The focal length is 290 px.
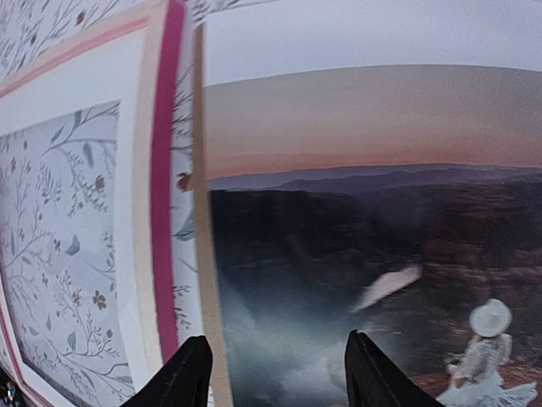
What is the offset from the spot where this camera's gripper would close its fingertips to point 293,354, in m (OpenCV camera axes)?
(0.010, 0.032, 0.053)

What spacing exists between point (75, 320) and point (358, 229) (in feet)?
0.828

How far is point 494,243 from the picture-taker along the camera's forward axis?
114 millimetres

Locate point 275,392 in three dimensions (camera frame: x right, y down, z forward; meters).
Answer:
(0.002, 0.116, 0.151)

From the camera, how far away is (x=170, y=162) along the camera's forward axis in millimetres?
164

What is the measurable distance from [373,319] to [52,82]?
319mm

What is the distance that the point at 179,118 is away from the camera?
6.37 inches

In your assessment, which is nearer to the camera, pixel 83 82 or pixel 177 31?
pixel 177 31

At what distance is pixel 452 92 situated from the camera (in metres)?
0.117

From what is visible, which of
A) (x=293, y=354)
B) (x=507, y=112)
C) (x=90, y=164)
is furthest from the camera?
(x=90, y=164)

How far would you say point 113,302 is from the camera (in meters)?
0.188

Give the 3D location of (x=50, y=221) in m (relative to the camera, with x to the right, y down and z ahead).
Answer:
(-0.201, 0.018, 0.208)

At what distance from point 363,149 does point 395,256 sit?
53 mm

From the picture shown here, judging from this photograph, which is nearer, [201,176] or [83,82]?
[201,176]

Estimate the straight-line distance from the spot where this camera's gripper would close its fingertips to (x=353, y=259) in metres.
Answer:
0.061

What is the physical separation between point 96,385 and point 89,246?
152 millimetres

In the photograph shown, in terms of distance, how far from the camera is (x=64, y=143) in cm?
19.6

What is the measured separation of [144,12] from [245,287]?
0.183 metres

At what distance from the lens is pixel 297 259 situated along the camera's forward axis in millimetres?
142

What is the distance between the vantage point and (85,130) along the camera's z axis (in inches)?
7.35

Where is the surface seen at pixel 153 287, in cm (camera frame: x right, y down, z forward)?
(-6.9, 4.9, 15.2)

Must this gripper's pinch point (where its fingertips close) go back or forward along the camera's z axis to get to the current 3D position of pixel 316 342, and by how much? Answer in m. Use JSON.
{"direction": "forward", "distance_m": 0.049}

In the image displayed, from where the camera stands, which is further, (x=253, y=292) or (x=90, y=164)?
(x=90, y=164)

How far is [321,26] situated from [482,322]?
18.0 cm

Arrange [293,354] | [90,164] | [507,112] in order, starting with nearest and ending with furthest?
[507,112] < [293,354] < [90,164]

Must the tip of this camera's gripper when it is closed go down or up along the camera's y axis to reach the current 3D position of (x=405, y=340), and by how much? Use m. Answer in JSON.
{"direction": "down", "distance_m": 0.020}

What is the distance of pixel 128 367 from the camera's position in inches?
7.57
